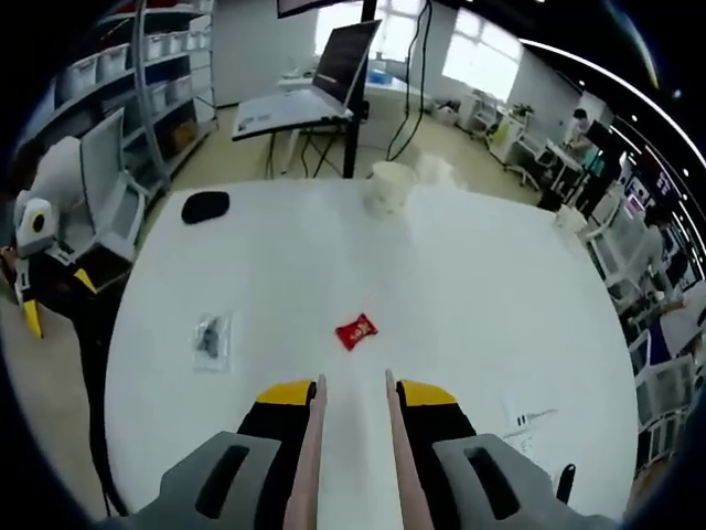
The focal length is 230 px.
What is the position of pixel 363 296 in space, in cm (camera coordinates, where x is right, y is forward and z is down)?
(0.9, 30.5, 3.1)

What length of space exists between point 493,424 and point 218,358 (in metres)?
0.346

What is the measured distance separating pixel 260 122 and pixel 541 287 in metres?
0.677

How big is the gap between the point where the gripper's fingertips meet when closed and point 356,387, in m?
0.130

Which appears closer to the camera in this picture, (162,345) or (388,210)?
(162,345)

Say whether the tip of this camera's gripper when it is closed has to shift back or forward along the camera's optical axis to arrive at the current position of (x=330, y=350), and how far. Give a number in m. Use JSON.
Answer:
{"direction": "forward", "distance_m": 0.130}

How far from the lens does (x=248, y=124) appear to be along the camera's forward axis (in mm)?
390

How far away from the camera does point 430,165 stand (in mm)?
2279

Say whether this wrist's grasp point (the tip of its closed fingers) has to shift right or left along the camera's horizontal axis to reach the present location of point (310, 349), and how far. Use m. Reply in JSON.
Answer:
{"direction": "left", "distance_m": 0.064}

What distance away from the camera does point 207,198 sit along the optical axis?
1.135ft

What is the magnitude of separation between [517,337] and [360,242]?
11.66 inches

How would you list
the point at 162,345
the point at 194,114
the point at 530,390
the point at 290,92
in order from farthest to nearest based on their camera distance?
the point at 194,114 → the point at 290,92 → the point at 530,390 → the point at 162,345

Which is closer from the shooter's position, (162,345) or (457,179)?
(162,345)

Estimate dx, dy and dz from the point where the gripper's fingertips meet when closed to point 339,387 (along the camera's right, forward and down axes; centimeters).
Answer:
(-3.0, 10.6, 6.9)

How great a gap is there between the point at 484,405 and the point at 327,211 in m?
0.385

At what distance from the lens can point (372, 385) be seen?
239 millimetres

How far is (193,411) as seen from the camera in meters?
0.184

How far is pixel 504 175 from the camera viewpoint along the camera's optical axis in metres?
2.590

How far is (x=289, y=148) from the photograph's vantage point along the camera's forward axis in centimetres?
163.9

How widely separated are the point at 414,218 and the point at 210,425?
1.465 ft

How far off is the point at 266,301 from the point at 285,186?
0.253m

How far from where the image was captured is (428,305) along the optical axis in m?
0.310

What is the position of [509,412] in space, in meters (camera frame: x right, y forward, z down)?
(0.206, 0.225, 0.189)

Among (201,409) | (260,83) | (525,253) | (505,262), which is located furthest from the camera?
(260,83)

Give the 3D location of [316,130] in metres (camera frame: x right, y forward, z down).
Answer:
(-0.465, 2.292, -1.623)

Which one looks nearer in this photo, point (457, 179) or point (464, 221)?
point (464, 221)

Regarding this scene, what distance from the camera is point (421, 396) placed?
0.088 m
